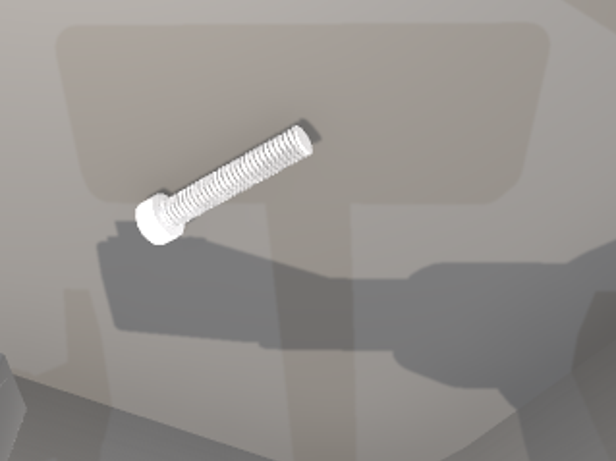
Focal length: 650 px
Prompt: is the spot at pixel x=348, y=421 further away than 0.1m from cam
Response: yes

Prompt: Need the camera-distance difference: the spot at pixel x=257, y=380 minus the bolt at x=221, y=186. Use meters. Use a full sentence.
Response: The front-to-back separation from the bolt at x=221, y=186 back to the spot at pixel x=257, y=380 is 0.050m.

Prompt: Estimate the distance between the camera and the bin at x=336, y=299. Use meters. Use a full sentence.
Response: In this image, the depth of the bin at x=336, y=299 is roughly 0.149m.

